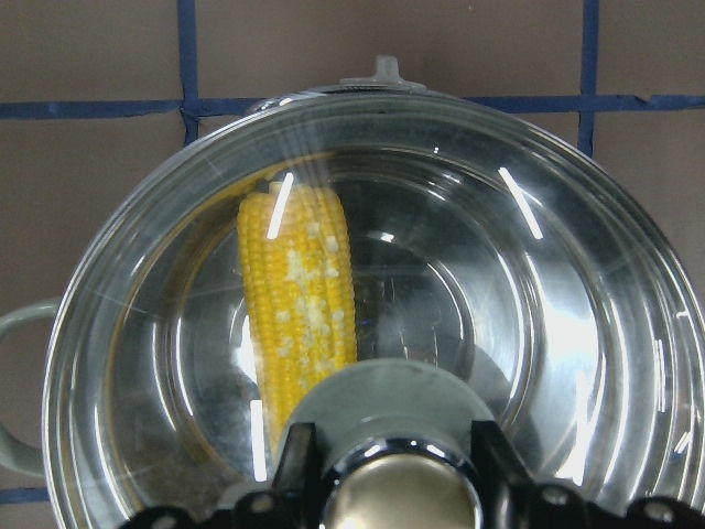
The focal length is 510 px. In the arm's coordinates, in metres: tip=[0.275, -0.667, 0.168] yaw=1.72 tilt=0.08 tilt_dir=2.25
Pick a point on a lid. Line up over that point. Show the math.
Lid: at (336, 230)
Spot straight below the gripper: (392, 449)
Error right in the picture ≈ -0.014 m
Error up in the picture ≈ 0.069 m
Picture right, in the arm's axes = (cos(yaw), sin(yaw)) = (cos(1.72), sin(1.72)) = (-0.149, 0.989)
Picture up, in the arm's axes = (-sin(yaw), cos(yaw)) = (-0.989, -0.149)
Move = error right * picture right + error up * picture up = -0.014 * (-0.149, 0.989) + 0.069 * (-0.989, -0.149) = (-0.066, -0.024) m
Goal = tip + move = (0.275, -0.667) + (-0.066, -0.024) = (0.209, -0.691) m
Distance to move = sqrt((-0.066)^2 + (-0.024)^2) = 0.070 m
Already lined up (within 0.02 m)? 0.070 >= 0.02, so no
